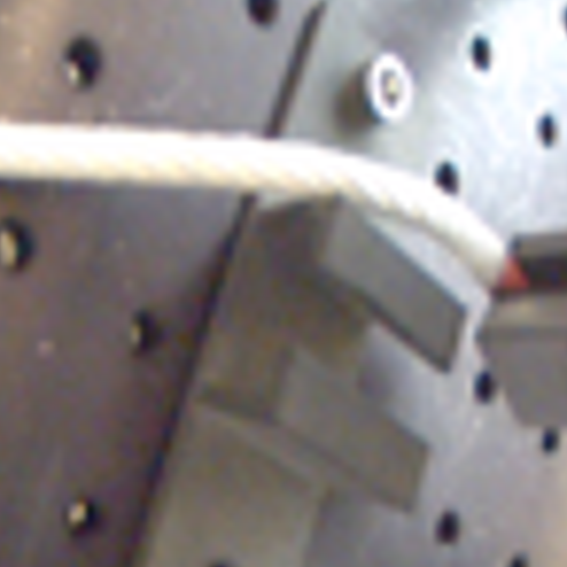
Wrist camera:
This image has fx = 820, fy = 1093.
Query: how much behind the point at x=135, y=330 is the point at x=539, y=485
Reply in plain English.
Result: Approximately 3.3 cm.
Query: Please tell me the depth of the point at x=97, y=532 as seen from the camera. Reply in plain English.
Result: Looks like 12.8 cm.
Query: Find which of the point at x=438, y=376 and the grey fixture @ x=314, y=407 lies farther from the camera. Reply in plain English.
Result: The point at x=438, y=376, by depth.
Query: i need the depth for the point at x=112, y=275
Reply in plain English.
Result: 12.8 cm, roughly.
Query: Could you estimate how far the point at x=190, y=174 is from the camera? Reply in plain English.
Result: Depth: 12.5 cm.
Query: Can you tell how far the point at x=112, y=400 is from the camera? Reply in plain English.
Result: Close to 12.8 cm.
